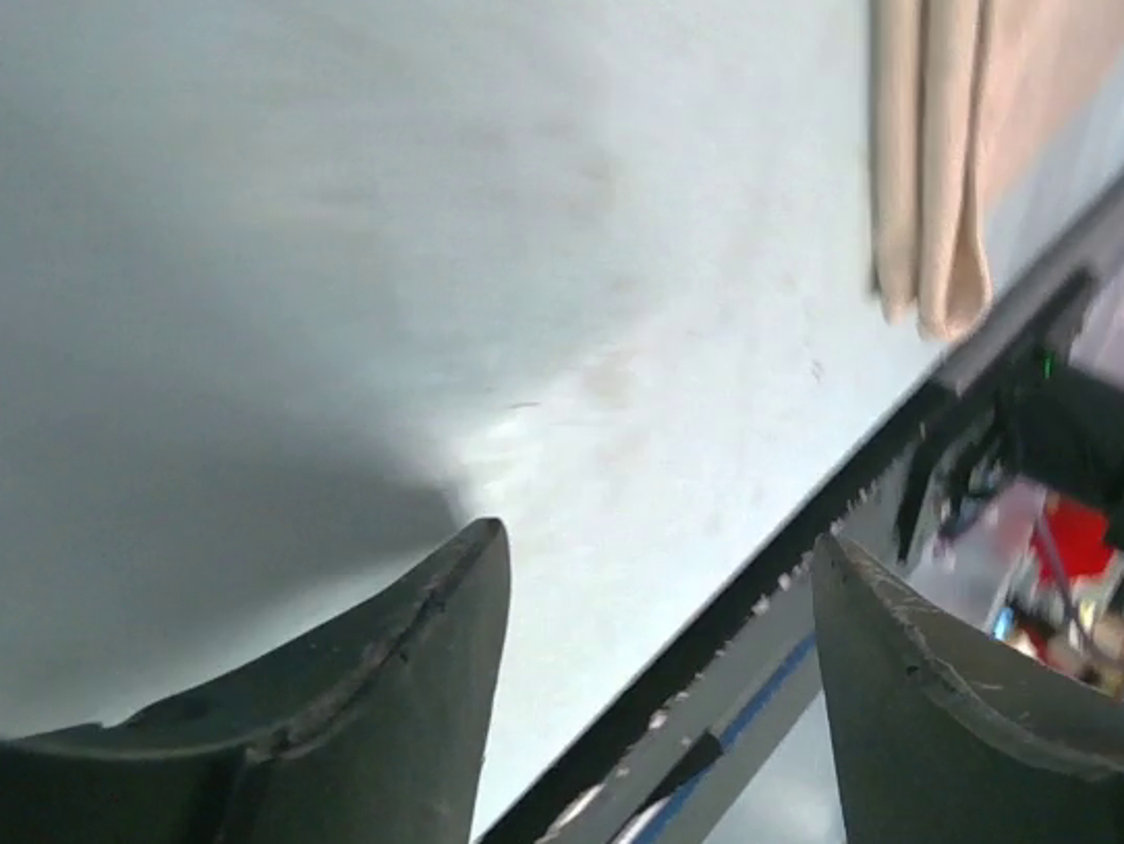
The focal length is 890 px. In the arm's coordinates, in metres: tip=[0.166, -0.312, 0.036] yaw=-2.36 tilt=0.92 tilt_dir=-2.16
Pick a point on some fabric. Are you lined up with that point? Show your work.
Fabric: pixel (1004, 17)
Spot straight below the gripper: (541, 482)
Error right in the image ≈ 0.167 m
Error up in the image ≈ 0.044 m
Image right, in the arm's axes = (cos(yaw), sin(yaw)) = (cos(-2.36), sin(-2.36)) = (-0.710, -0.704)
Image up, in the arm's axes = (-sin(yaw), cos(yaw)) = (0.704, -0.710)
Move = error right × image right + error up × image up = 0.167 × (-0.710, -0.704) + 0.044 × (0.704, -0.710) = (-0.088, -0.149) m
New position = tip + move = (0.166, -0.312) + (-0.088, -0.149) = (0.078, -0.461) m
Distance to move = √((-0.088)² + (-0.149)²) = 0.173 m
Lined up (within 0.02 m)? 0.173 ≥ 0.02, so no
